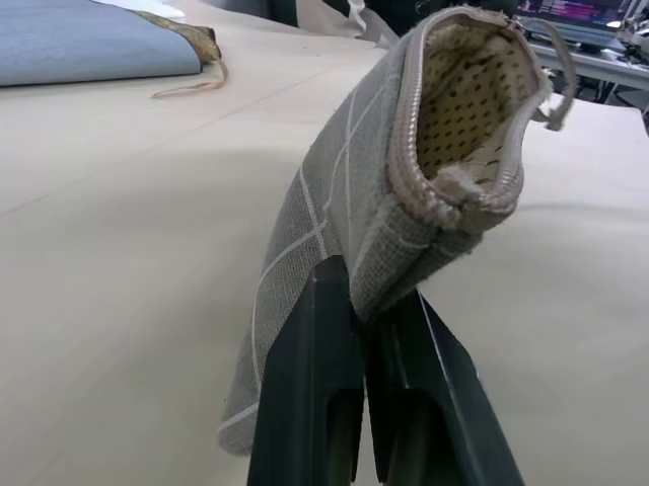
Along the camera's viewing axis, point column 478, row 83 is 88 millimeters out.
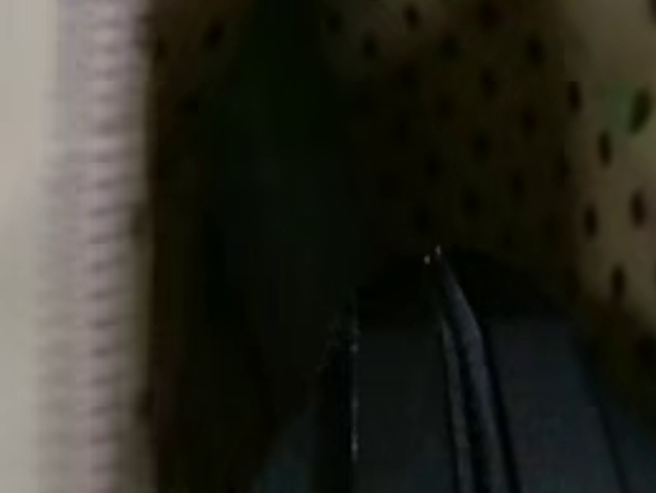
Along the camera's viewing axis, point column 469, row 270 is 76 millimeters out.
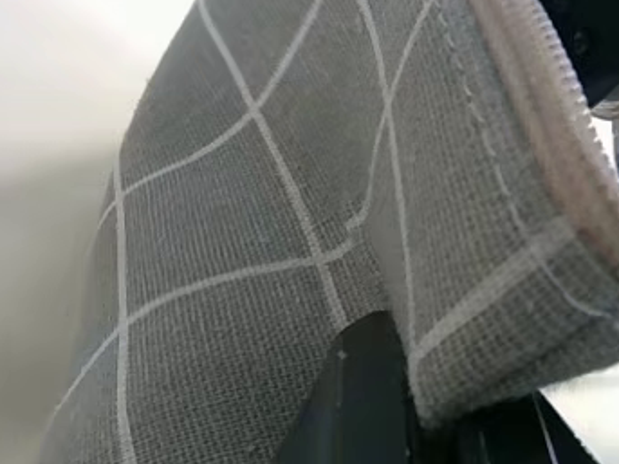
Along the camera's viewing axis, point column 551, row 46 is 70 millimeters out.
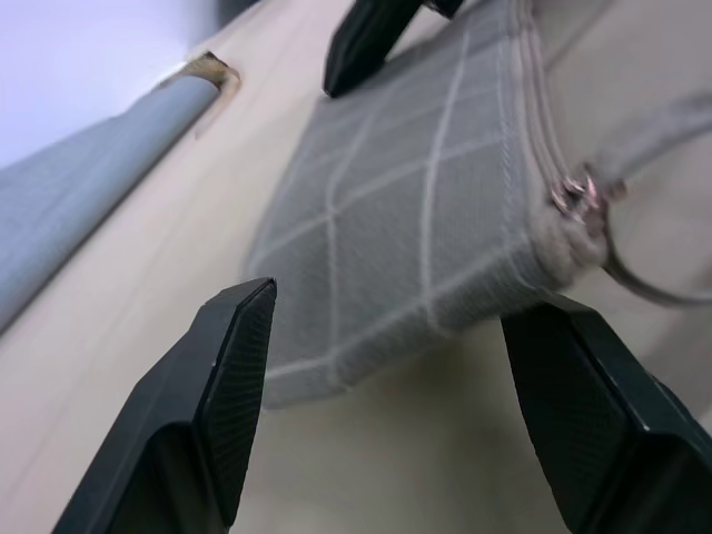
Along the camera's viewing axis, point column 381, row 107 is 173 millimeters out.
